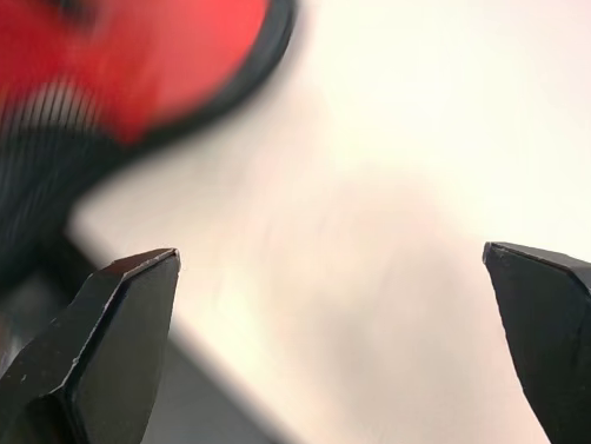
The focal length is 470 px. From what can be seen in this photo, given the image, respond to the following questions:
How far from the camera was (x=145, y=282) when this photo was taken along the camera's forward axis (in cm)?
8.2

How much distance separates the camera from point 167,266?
0.097 meters

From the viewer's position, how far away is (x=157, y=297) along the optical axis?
88 mm

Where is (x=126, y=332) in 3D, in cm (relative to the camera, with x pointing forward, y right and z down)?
(7.2, -2.6, 1.7)

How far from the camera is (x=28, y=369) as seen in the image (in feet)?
0.195

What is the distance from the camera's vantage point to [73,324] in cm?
6.6

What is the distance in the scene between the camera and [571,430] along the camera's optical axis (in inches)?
2.98

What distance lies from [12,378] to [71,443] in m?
0.011

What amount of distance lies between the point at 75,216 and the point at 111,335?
16.6 centimetres

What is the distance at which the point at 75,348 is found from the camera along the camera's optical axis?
62 mm

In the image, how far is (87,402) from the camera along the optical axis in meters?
0.060

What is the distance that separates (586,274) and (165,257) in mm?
77

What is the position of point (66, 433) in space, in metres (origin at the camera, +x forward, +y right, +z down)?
(0.058, -0.029, 0.027)

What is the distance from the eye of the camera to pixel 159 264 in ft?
0.298

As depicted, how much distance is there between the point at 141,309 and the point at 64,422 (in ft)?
0.079

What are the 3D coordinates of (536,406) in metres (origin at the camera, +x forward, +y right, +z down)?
(0.085, 0.043, 0.033)
